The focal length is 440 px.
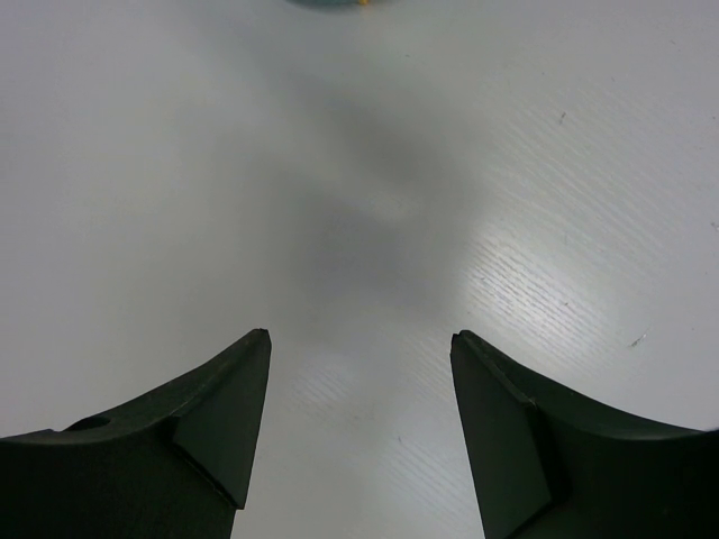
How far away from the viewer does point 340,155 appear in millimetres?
253

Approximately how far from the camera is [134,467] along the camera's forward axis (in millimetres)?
61

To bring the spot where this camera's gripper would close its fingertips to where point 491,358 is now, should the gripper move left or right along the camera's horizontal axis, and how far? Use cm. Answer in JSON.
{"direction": "right", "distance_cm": 3.5}

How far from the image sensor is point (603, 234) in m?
0.243

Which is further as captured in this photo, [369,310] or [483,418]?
[369,310]

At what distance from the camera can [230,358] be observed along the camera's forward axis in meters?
0.114

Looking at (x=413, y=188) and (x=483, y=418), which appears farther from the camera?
(x=413, y=188)

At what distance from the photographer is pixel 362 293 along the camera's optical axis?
0.265 m

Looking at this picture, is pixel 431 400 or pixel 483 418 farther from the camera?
pixel 431 400

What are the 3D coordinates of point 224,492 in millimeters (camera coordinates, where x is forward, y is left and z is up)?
(99, 32, -49)

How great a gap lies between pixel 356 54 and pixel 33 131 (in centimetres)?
21.0

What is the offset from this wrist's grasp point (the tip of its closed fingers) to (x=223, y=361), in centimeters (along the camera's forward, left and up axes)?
(-3.6, 3.4, 0.0)

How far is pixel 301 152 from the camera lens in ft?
0.840

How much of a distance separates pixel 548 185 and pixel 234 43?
0.195 metres

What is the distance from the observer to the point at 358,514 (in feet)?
0.960

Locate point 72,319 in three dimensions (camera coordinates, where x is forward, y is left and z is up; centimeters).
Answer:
(29.5, 19.9, -3.0)

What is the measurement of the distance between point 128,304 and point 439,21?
255mm

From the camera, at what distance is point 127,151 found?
0.885 feet

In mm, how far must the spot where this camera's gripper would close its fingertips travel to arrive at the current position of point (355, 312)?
119

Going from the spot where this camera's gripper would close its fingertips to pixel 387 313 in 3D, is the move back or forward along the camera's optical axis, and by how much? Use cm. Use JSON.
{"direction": "forward", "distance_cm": 11.7}

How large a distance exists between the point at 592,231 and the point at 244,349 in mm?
205

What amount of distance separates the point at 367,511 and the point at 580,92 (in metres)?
0.284

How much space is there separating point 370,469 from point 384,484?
14 millimetres

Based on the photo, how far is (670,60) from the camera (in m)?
0.225

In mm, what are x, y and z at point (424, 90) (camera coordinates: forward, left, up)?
(242, -31, 102)
